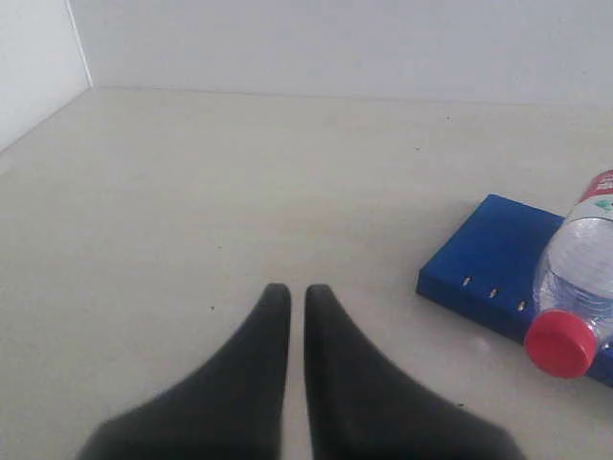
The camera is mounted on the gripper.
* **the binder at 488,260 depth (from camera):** 0.359 metres
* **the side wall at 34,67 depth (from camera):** 0.605 metres
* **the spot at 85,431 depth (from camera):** 0.280 metres
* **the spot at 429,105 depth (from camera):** 0.645 metres
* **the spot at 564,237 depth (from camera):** 0.266 metres
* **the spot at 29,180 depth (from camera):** 0.509 metres
